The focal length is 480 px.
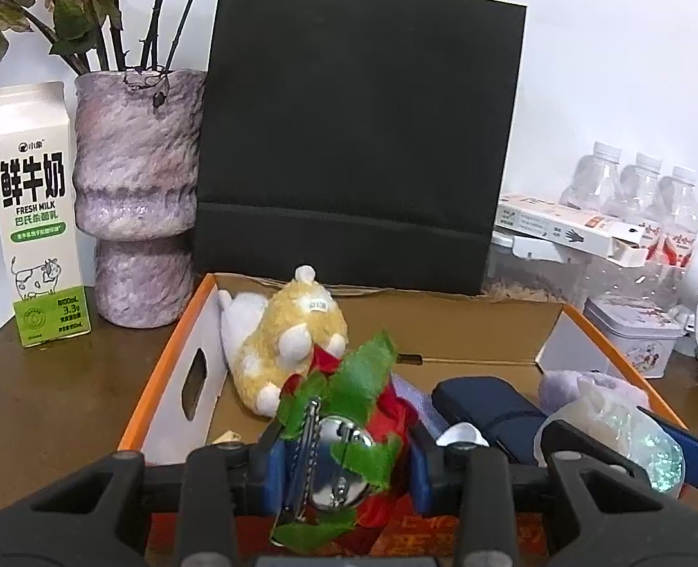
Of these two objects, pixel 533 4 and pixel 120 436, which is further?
pixel 533 4

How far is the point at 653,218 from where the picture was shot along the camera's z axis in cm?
47.8

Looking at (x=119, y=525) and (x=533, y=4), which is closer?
(x=119, y=525)

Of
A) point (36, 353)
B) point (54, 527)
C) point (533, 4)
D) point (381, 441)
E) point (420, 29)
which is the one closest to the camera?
point (54, 527)

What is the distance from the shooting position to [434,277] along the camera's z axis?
413 mm

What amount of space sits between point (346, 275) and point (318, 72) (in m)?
0.172

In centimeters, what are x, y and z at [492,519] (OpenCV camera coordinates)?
(2.4, 3.9, 7.0)

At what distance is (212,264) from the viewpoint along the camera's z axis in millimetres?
408

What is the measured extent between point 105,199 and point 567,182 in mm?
480

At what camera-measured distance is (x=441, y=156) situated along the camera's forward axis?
375mm

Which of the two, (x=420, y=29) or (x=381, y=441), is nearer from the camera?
(x=381, y=441)

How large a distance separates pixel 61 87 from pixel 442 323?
1.335 feet

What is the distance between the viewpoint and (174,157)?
1.247 ft

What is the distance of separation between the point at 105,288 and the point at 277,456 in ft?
1.254

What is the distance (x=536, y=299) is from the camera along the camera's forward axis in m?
0.432

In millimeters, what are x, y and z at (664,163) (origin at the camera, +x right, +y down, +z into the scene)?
(392, -154, 490)

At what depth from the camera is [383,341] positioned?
0.126 metres

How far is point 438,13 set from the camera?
333 mm

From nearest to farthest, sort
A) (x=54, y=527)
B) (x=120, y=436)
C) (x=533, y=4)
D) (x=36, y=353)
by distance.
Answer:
(x=54, y=527), (x=120, y=436), (x=36, y=353), (x=533, y=4)

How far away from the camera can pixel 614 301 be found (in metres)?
0.472

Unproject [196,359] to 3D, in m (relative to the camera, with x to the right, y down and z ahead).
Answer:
(-0.105, 0.052, 0.317)

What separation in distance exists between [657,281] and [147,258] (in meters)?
0.563

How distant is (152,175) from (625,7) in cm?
53.6
